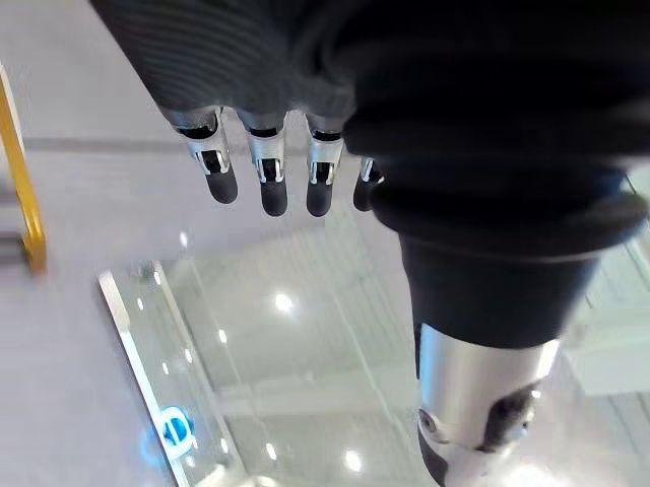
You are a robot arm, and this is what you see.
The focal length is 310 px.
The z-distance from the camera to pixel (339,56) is 2.2 in.
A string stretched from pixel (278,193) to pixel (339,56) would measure 5.3 in.
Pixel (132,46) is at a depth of 2.5 in.
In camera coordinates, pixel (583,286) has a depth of 2.2 in.
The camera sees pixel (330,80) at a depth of 2.4 in.
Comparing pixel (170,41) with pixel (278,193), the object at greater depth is pixel (278,193).
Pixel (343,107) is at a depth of 2.8 in.
